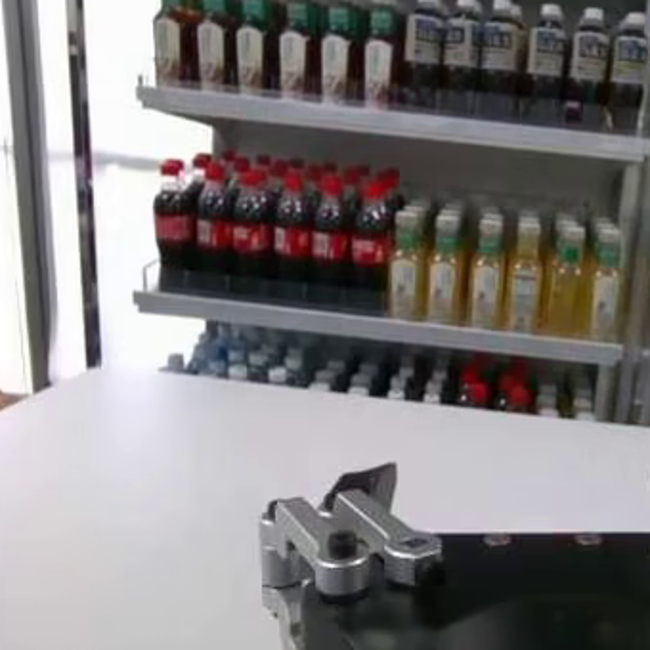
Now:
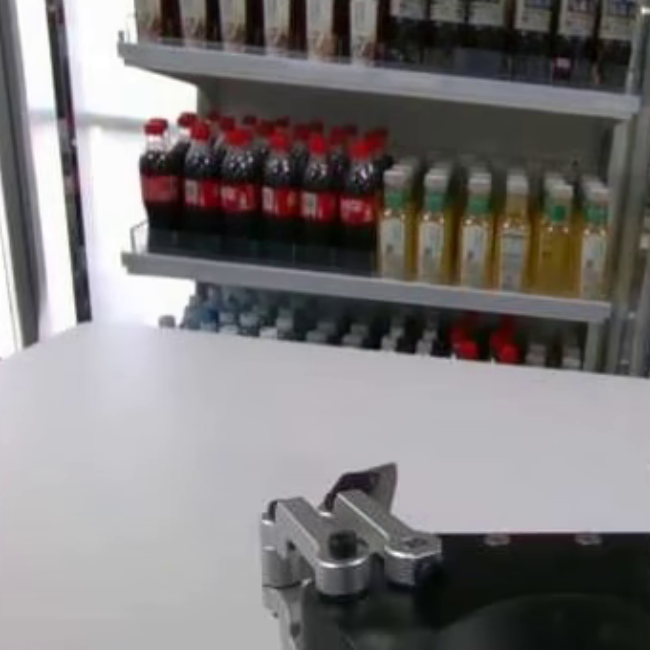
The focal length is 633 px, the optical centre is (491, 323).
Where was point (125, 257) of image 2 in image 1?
[136, 295]
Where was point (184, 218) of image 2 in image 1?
[196, 257]
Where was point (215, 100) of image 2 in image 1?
[230, 141]
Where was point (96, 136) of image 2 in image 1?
[112, 176]
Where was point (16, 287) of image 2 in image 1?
[28, 323]
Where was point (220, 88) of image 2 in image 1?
[235, 130]
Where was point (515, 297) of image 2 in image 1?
[526, 338]
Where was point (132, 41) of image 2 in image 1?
[151, 84]
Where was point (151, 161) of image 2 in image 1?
[166, 201]
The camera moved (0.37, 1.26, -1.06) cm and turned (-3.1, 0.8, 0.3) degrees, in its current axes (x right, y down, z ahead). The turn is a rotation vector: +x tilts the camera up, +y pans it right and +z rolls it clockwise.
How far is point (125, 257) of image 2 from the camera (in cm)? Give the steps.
Same point in image 1: (136, 295)
Lens distortion: small
With the camera's turn undone = (136, 295) rotated by (3.1, -0.8, -0.3) degrees = (123, 262)
Disparity in y = 262 - 257 = 5 px, too small to triangulate
Estimated depth: about 114.1 cm
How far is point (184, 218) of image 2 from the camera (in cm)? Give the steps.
Same point in image 1: (196, 257)
Lens distortion: small
With the camera's turn undone = (196, 257) rotated by (3.1, -0.8, -0.3) degrees = (183, 223)
Disparity in y = 223 - 218 = 5 px, too small to triangulate
Estimated depth: about 113.8 cm
